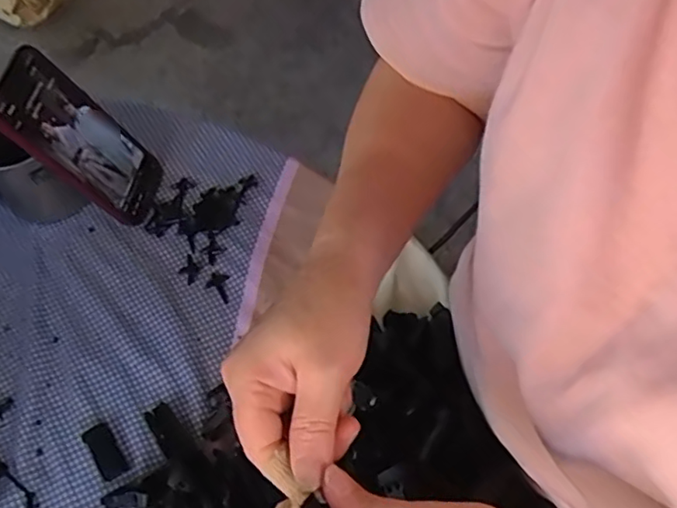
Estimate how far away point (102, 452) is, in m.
0.482
